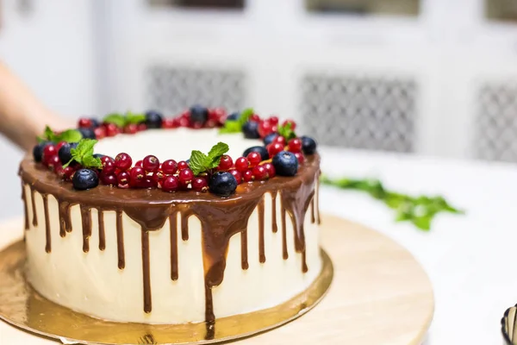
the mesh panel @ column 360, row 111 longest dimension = 1.1 feet
